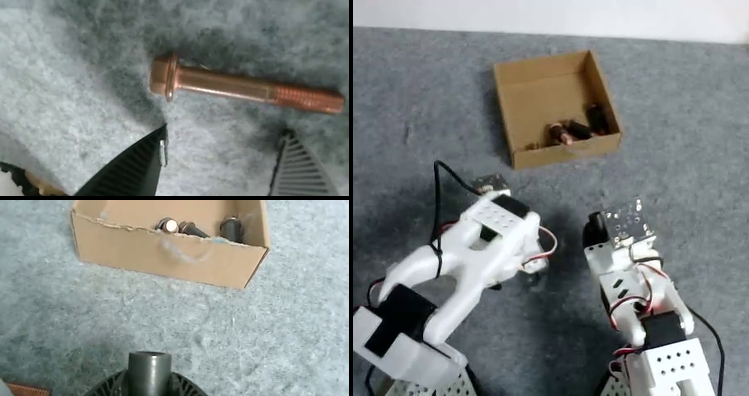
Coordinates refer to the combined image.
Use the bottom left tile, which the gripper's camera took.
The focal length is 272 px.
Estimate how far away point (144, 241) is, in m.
0.209
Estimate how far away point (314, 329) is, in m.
0.233
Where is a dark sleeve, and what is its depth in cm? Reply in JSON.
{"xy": [148, 364], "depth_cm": 11.8}
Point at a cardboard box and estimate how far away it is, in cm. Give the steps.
Pixel: (161, 257)
Edges: (74, 235), (268, 235)
Size in the image = 268 − 74 = 194 px
Actual size ≈ 15.1 cm
Depth = focal length × actual size / size in the image = 272 × 15.1 / 194 = 21.2 cm
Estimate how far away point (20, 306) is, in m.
0.208
